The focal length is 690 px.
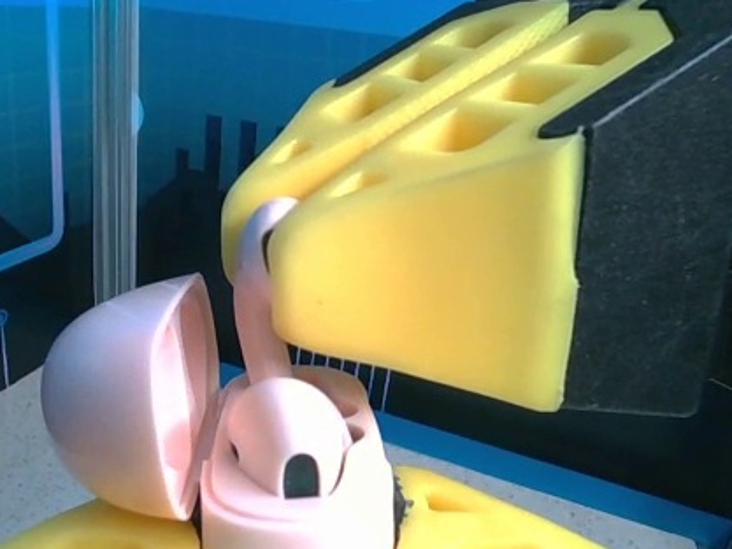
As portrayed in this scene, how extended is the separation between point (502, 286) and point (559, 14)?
5.3 centimetres

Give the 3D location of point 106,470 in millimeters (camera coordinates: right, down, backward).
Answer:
(-29, 22, -73)

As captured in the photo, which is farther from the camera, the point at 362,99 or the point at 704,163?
the point at 362,99

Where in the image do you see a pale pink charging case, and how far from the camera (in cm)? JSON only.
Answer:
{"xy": [301, 541], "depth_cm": 6.5}

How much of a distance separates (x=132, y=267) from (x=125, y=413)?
0.811 m

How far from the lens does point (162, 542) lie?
0.247 feet

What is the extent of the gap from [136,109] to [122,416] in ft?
2.497

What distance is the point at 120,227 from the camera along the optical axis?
80.9 centimetres

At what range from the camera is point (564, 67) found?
3.56 inches

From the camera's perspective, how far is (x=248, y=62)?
2.336 ft

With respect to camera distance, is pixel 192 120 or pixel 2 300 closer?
pixel 2 300

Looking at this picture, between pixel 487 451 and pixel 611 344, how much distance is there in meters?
0.698

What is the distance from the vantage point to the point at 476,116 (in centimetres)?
8.8

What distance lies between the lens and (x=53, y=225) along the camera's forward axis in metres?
0.735

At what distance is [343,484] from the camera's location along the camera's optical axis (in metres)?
0.071

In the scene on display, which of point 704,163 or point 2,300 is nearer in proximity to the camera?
point 704,163

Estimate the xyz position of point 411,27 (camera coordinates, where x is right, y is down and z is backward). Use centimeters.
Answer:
(4.2, -23.6, -65.3)

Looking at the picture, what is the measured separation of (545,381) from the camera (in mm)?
85
